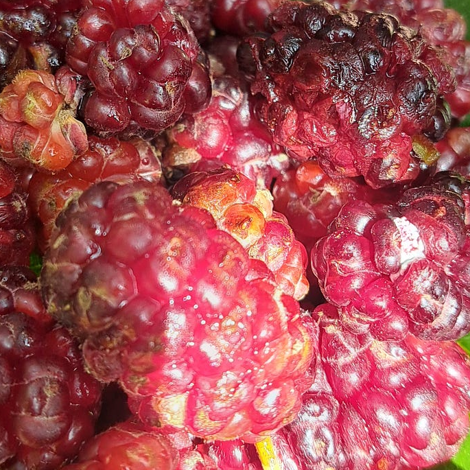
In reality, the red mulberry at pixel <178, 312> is 0.015 m wide.
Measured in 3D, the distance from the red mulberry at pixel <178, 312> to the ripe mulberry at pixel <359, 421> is 0.026 m.
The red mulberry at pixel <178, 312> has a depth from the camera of 0.080 m.
